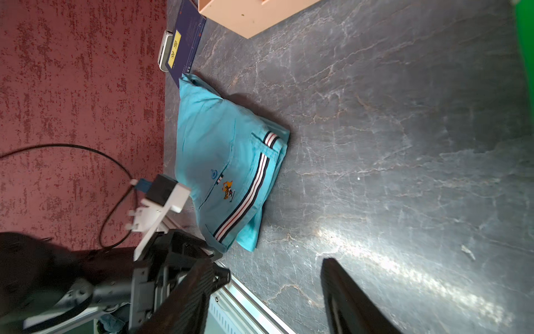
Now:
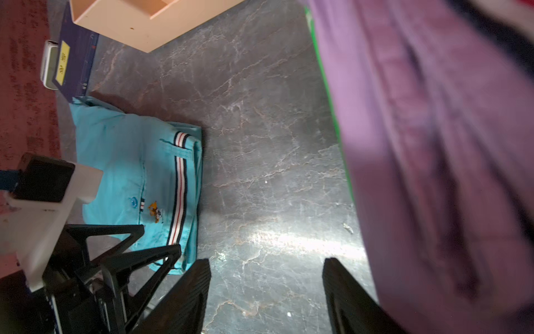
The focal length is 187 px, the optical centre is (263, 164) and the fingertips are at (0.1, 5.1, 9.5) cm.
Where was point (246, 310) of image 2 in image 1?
[312, 300]
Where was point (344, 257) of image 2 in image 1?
[454, 284]
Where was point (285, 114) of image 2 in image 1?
[398, 107]
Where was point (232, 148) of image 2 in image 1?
[323, 138]
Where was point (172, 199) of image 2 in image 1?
[247, 185]
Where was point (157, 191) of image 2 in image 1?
[237, 174]
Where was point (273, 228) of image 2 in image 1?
[359, 228]
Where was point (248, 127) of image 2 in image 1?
[346, 117]
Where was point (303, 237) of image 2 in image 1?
[397, 247]
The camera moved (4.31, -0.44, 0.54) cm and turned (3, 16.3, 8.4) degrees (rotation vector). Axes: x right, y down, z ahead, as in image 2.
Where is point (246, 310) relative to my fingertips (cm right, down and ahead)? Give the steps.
Match in image 1: (312, 300)
Lens distortion: small
With the camera's turn undone = (312, 300) rotated by (-3, -16.3, -8.4) degrees = (278, 304)
Shift in x = 278 − 246 = 32 px
Pixels from centre = 278 − 263 = 15 px
Depth = (focal length × move right − pixels from centre × move ahead) ÷ shift = (187 × 4.31 − 15 × 0.54) ÷ 32 = (805.97 − 8.1) ÷ 32 = 797.87 ÷ 32 = 24.9 cm
Right of the camera ≈ -2.3 cm
Down from the camera ≈ 18.1 cm
Offset = (right, down, depth) − fingertips = (-2.3, 18.1, 24.9) − (0.1, 5.1, 9.5) = (-2.4, 13.0, 15.4) cm
Between the fingers? no
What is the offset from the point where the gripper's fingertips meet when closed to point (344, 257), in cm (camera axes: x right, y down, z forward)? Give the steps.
Match in image 1: (454, 284)
Lens distortion: small
With the camera's turn undone = (454, 284) rotated by (-3, -16.3, -8.4) degrees = (383, 250)
Shift in x = 383 − 344 = 39 px
Pixels from centre = 383 − 263 = 120 px
Depth = (focal length × move right − pixels from centre × move ahead) ÷ shift = (187 × 4.31 − 120 × 0.54) ÷ 39 = (805.97 − 64.8) ÷ 39 = 741.17 ÷ 39 = 19.0 cm
Right of the camera ≈ 8.2 cm
Down from the camera ≈ 8.8 cm
Offset = (right, down, depth) − fingertips = (8.2, 8.8, 19.0) − (0.1, 5.1, 9.5) = (8.1, 3.7, 9.5) cm
Between the fingers? no
